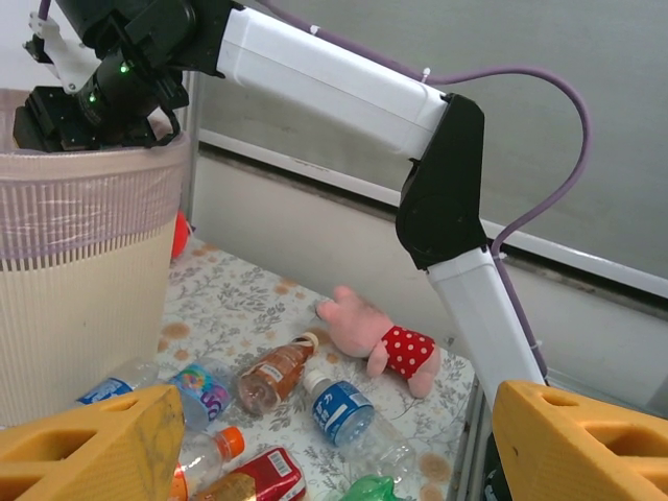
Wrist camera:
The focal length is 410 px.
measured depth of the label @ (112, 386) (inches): 17.0
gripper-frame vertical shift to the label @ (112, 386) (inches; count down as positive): 9.6
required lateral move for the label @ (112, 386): left
